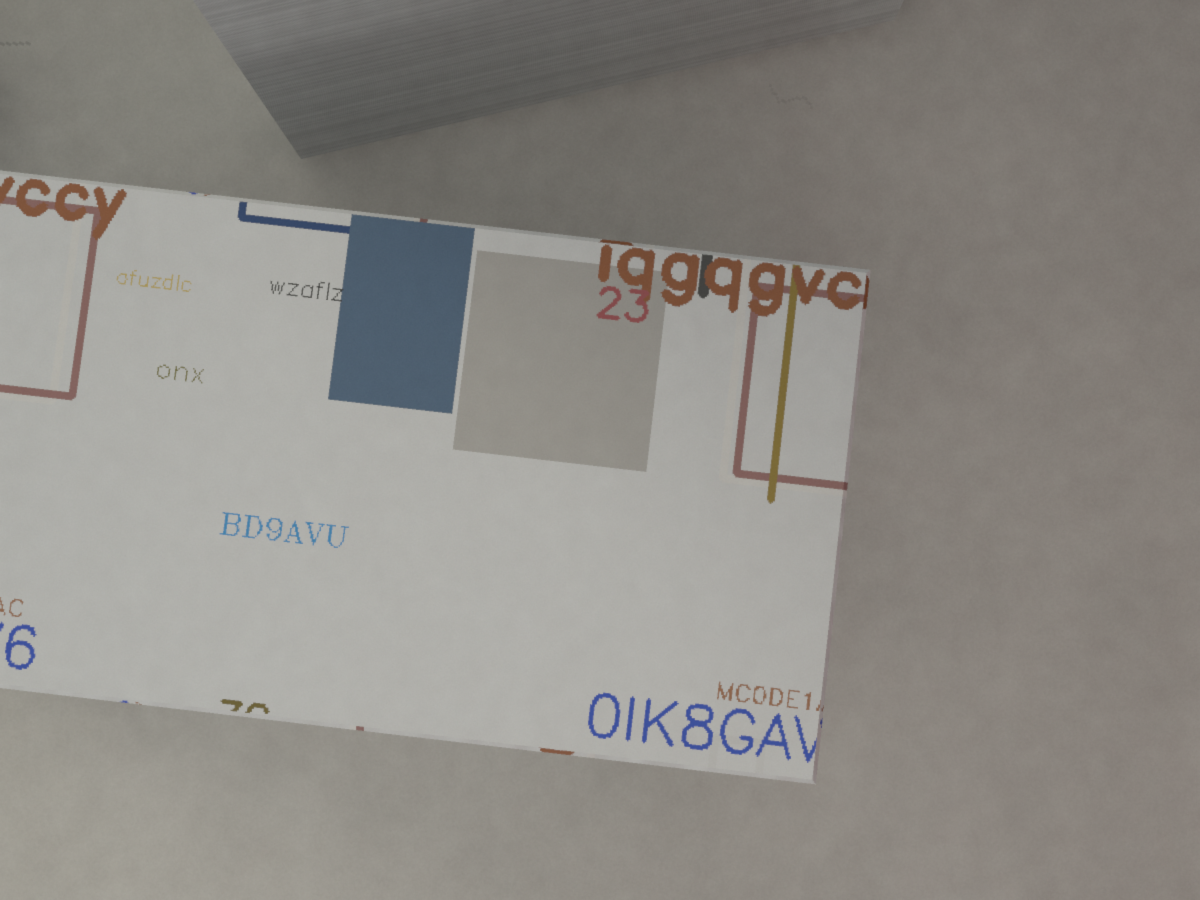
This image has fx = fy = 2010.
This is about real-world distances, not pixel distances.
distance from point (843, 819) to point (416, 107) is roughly 0.185 meters
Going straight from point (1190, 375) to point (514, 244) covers 0.176 meters.
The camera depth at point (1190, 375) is 0.459 meters.
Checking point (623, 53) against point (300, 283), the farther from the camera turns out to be point (623, 53).
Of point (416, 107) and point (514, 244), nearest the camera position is point (514, 244).
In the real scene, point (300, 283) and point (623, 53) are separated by 0.107 meters, point to point.
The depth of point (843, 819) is 0.451 meters.
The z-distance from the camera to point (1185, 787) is 0.451 meters.
